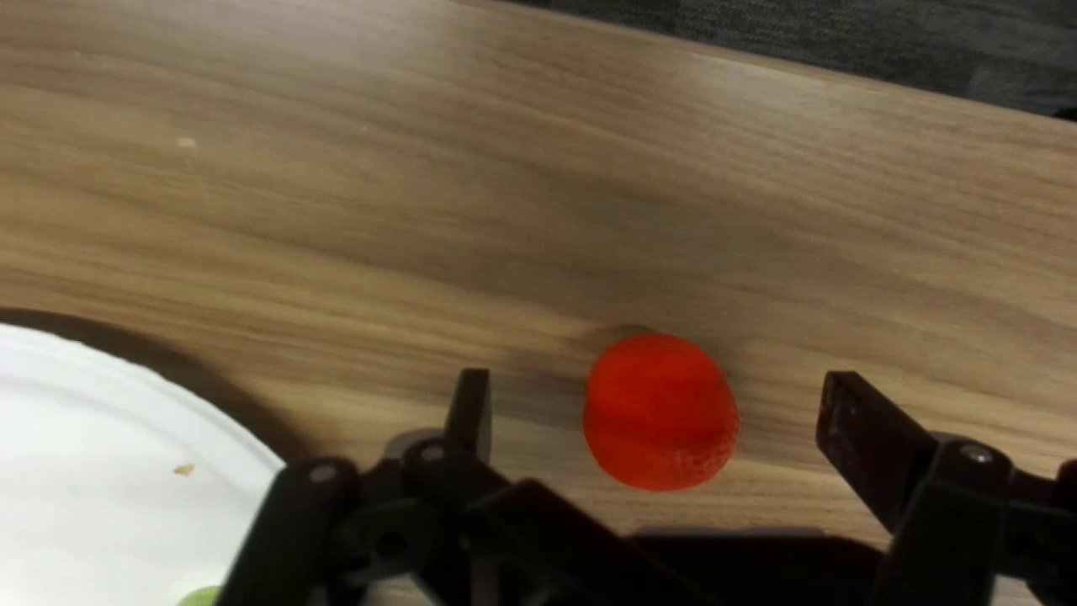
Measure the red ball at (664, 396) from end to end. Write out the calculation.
True size ≈ 4.2 cm
Opposite edges: (652, 490), (672, 336)
Apparent size = √((672 - 652)² + (490 - 336)²) = 155 px
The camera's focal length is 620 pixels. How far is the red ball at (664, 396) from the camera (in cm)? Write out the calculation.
Depth = focal length · true size / apparent size = 620 · 4.2 / 155 = 16.8 cm
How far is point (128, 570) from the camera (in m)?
0.215
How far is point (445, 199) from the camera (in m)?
0.178
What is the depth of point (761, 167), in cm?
17.9
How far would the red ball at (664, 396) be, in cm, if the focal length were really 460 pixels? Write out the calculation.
Depth = focal length · true size / apparent size = 460 · 4.2 / 155 = 12.5 cm
